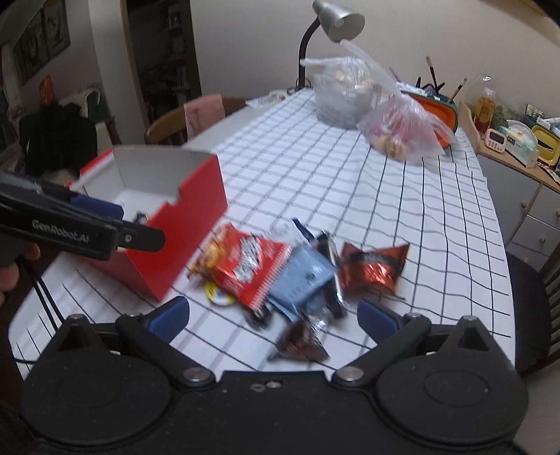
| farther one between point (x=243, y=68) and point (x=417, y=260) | Point (x=243, y=68). |
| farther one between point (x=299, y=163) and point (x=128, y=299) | Point (x=299, y=163). |
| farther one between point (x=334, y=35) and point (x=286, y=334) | Point (x=334, y=35). |
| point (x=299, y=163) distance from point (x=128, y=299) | 422 millimetres. |
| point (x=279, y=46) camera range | 910 millimetres. |
